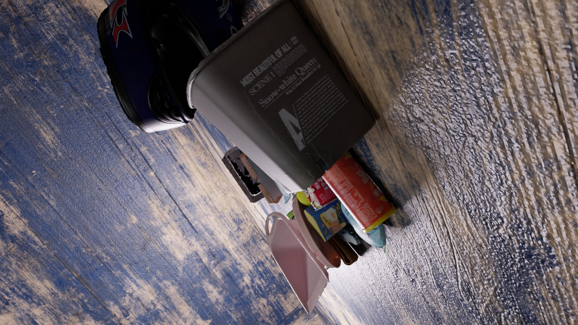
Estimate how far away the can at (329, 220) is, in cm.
100.3
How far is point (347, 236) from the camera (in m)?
1.037
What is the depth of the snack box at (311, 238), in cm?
137.4
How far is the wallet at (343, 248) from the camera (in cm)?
111.2
